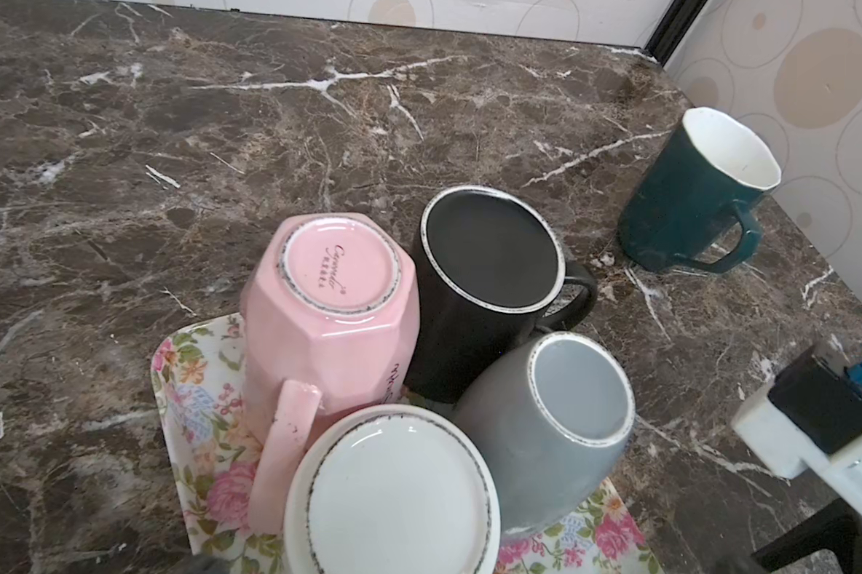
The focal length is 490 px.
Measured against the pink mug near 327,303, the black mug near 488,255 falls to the right in the image.
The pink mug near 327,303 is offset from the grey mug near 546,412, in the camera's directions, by 86 mm to the left, 42 mm up and 15 mm back.
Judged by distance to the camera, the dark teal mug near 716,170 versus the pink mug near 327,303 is farther.
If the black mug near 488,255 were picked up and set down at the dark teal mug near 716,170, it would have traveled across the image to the right.
